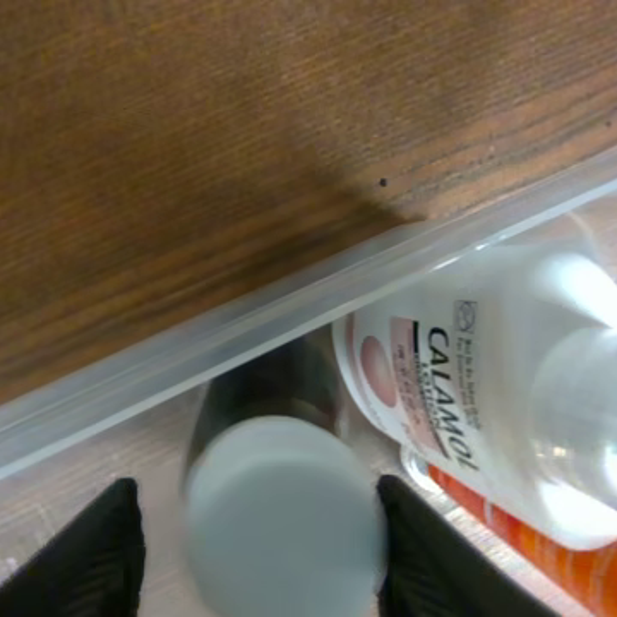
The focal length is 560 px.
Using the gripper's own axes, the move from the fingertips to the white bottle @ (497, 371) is 46 millimetres right, 15 millimetres up and 20 millimetres forward.
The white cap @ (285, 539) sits 15 millimetres from the gripper's fingertips.
